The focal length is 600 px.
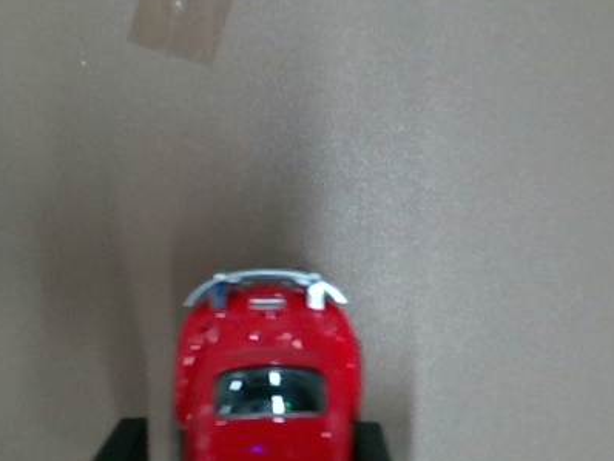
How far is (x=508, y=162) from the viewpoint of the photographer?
16.6 centimetres

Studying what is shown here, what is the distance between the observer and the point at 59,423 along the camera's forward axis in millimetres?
155

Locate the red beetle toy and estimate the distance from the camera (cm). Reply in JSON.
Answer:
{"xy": [269, 458], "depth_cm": 12.4}

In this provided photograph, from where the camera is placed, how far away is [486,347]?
167 mm

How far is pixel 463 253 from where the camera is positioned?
0.17 metres

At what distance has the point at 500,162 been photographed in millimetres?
165

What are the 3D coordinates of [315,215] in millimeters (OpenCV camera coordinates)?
(2, -4, 160)

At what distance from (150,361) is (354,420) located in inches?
2.23

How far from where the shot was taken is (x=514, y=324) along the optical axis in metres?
0.17

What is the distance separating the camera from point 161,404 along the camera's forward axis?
0.16m

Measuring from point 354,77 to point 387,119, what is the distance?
0.047 feet

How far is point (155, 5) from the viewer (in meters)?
0.15

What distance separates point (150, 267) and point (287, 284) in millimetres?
37

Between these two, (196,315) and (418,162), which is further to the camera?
(418,162)

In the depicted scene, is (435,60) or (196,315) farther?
(435,60)

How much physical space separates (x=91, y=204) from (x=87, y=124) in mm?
21

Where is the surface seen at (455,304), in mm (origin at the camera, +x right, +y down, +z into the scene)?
(41, 20, 166)
